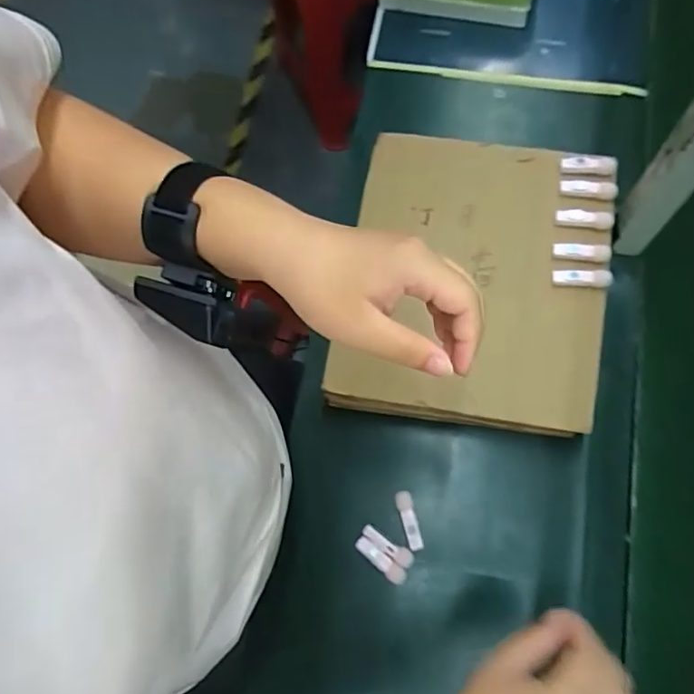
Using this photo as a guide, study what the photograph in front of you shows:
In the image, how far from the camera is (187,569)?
11.06 inches

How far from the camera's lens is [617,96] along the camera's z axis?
73.2 cm

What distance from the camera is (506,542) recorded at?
1.912 ft

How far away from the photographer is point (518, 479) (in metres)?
0.606

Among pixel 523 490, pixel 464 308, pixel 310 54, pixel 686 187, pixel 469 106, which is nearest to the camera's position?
pixel 464 308

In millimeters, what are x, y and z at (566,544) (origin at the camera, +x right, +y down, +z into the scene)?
(252, 226, 567)

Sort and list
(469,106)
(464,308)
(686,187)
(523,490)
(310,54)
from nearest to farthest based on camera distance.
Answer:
1. (464,308)
2. (686,187)
3. (523,490)
4. (469,106)
5. (310,54)

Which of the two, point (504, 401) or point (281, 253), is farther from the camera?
point (504, 401)

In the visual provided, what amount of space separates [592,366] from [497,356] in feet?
0.337

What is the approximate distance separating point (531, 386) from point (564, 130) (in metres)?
0.426

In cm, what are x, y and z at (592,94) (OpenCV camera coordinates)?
(34.8, -35.3, 74.0)

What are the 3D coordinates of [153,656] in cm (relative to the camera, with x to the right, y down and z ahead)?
(-9.1, 14.8, 25.3)

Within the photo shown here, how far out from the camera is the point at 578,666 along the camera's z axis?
11.27 inches

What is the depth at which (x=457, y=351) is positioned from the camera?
29.5cm

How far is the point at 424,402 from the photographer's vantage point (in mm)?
570

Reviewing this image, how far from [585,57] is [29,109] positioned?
872mm

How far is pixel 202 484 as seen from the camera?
0.922 ft

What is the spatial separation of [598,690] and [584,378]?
1.095 feet

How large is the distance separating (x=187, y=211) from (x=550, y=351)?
413 mm

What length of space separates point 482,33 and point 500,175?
308 millimetres

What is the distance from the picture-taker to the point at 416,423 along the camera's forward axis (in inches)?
25.55

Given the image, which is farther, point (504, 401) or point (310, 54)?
point (310, 54)
